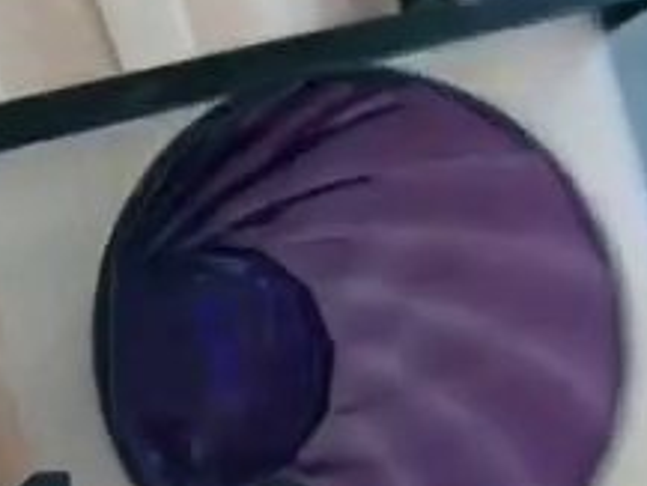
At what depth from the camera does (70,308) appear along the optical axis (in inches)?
10.08

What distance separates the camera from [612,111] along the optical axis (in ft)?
1.105

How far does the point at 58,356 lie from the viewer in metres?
0.253

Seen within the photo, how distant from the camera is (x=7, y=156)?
0.840 ft

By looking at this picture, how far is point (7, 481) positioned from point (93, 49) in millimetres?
191

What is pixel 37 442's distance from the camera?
247 mm

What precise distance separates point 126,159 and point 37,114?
37 mm

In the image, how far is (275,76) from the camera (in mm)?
261

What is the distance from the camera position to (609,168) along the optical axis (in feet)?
1.094

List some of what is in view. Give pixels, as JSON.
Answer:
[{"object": "purple tumbler", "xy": [395, 353]}]

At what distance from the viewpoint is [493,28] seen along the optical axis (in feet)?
0.940

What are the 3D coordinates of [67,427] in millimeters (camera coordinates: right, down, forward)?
(-68, 49, 250)

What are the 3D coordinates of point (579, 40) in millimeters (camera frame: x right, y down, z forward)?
(71, -58, 318)
